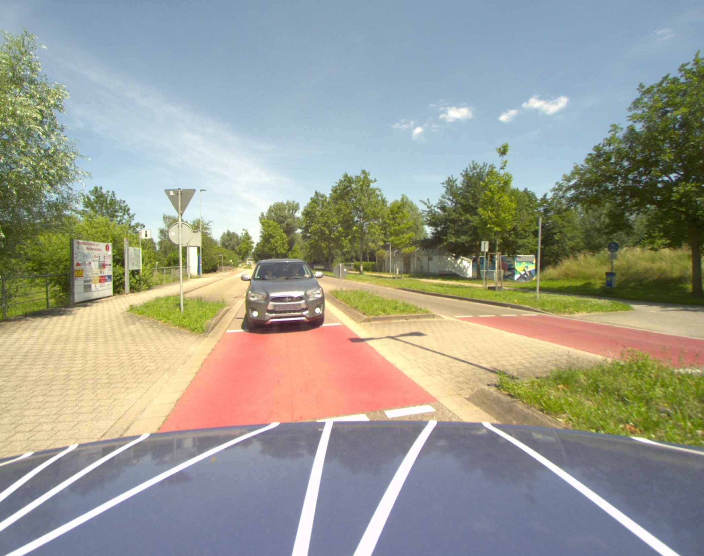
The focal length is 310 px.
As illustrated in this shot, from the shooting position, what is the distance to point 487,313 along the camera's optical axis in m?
10.2

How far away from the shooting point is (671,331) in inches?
312

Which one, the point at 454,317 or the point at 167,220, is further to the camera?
the point at 167,220

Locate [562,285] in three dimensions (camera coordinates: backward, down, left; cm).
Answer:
(-2150, 48, -1385)

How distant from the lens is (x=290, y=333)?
22.9 ft

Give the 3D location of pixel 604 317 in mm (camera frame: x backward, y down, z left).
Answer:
(-10200, 1195, -7800)

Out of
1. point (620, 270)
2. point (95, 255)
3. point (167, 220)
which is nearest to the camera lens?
point (95, 255)

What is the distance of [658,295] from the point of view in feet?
54.4

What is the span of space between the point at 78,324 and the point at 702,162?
21847 millimetres

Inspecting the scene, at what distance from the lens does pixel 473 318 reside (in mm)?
8998

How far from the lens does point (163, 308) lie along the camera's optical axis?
9183mm

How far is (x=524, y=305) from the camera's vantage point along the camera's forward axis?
10.7 m

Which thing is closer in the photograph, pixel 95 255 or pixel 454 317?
pixel 454 317

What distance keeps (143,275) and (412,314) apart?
12600 millimetres

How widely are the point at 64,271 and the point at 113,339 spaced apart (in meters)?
7.95

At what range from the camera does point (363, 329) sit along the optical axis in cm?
733

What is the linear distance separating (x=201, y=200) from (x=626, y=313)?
29.3 meters

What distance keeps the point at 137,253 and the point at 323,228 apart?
35.0 m

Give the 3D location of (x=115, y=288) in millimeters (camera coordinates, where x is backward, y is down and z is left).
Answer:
(-12408, 441, 10193)

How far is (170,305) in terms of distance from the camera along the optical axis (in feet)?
33.4

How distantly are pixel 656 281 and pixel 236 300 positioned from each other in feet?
73.7

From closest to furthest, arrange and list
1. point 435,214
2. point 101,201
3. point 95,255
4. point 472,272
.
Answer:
point 95,255 < point 435,214 < point 472,272 < point 101,201

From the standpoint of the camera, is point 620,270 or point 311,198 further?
point 311,198
